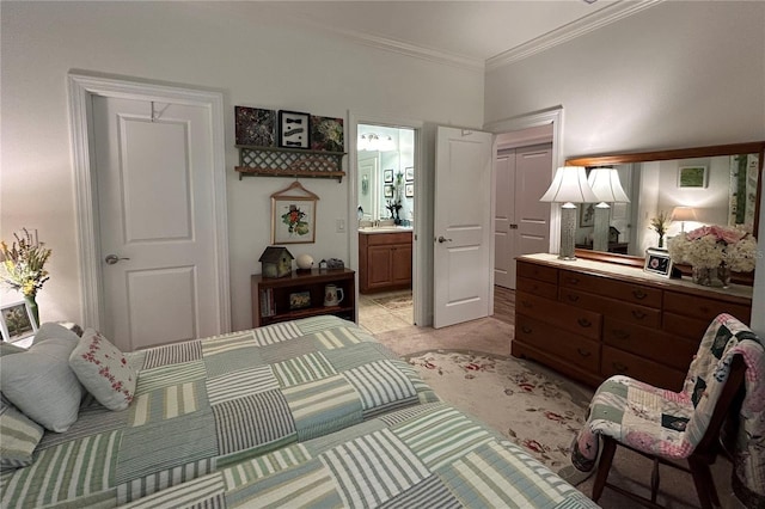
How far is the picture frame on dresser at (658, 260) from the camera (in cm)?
256.8
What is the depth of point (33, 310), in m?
2.28
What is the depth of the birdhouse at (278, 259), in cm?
312.3
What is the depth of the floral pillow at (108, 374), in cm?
135.5
